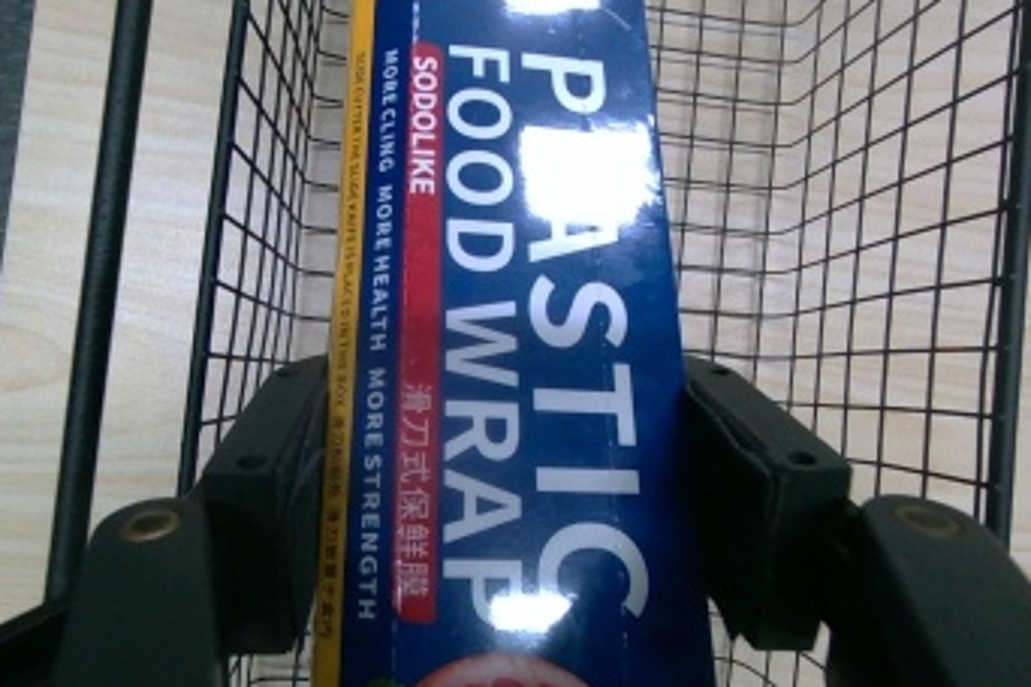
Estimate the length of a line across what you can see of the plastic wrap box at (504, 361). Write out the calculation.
Physical size ≈ 4.3 cm
Endpoints: (330, 361), (682, 361)
Size in pixels = 682 − 330 = 352 px
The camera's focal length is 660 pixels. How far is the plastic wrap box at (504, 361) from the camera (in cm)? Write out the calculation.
Depth = focal length × physical size / size in pixels = 660 × 4.3 / 352 = 8.1 cm
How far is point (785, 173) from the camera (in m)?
0.198
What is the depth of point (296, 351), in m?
0.190
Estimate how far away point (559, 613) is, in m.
0.069
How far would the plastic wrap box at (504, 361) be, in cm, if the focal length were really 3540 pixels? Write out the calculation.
Depth = focal length × physical size / size in pixels = 3540 × 4.3 / 352 = 43.2 cm
